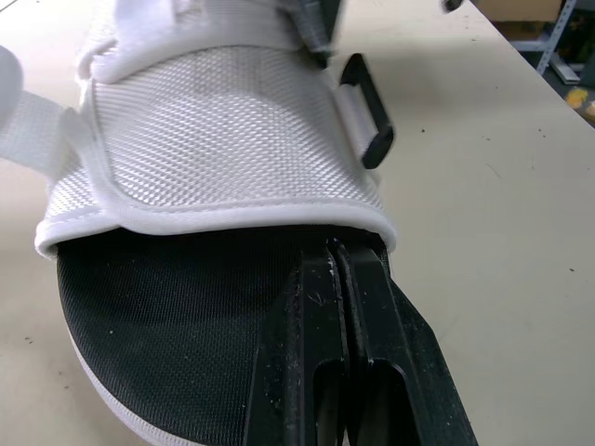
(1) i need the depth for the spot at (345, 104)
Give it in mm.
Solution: 101 millimeters.
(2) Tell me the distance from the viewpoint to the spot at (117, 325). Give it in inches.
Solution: 3.6 inches.
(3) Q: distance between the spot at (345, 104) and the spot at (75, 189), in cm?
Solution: 7.5 centimeters.
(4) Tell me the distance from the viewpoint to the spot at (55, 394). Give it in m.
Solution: 0.101 meters.
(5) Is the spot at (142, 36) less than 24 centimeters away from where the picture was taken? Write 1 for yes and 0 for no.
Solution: 1
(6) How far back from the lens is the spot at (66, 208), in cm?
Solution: 9.2 centimeters.
